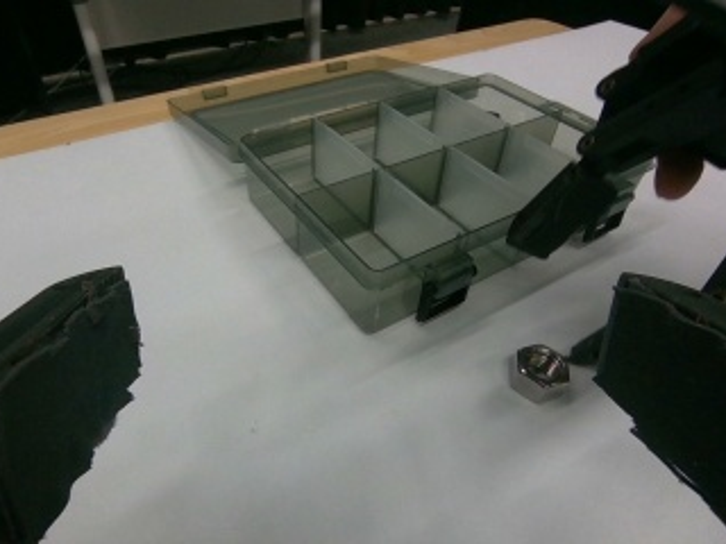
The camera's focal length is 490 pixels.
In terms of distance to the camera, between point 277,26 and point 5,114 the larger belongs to point 277,26.
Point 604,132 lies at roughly 0.183 m from the camera.
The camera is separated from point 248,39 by 2.059 m.
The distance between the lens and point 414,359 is 0.219 m.
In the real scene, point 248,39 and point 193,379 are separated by 2.167 m, point to point.
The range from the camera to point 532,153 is 0.293 m.
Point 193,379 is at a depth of 0.202 m.
